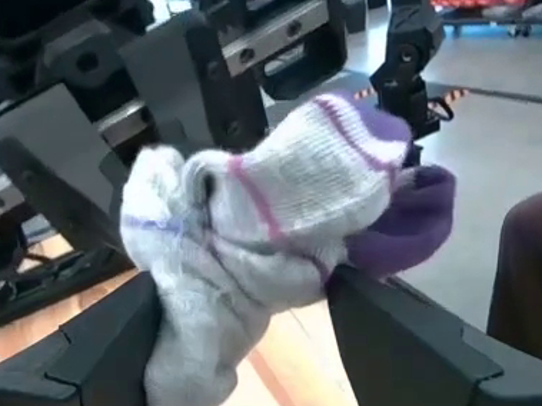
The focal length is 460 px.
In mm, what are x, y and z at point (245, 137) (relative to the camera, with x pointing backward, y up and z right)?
(-167, 23, -10)

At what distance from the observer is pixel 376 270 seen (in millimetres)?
106

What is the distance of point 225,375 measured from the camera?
0.319 ft

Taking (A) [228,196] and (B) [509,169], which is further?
(B) [509,169]

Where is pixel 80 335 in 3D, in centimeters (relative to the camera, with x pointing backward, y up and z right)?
(-6.6, -2.0, -2.9)

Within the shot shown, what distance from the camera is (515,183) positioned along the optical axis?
1806 millimetres

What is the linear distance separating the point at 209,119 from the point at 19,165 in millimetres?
60

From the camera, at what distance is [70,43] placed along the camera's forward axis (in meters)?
0.145

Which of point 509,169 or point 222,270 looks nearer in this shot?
point 222,270

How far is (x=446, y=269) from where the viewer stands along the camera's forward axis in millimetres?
1473

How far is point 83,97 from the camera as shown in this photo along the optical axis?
0.150 m

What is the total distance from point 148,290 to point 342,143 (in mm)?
46

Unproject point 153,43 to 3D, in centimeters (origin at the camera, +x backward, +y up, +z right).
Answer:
(-13.7, 4.8, -3.6)

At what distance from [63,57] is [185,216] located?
0.279ft

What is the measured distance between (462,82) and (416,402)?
299.0 cm

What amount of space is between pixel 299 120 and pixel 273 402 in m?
0.310

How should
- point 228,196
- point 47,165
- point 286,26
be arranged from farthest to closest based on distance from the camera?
point 286,26 > point 47,165 > point 228,196

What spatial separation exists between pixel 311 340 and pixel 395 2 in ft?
1.576

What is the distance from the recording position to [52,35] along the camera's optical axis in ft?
0.486

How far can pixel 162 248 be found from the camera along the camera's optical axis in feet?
0.314

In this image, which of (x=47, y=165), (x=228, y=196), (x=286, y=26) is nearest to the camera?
(x=228, y=196)

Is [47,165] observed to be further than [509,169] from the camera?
No

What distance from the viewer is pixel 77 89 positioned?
0.488ft
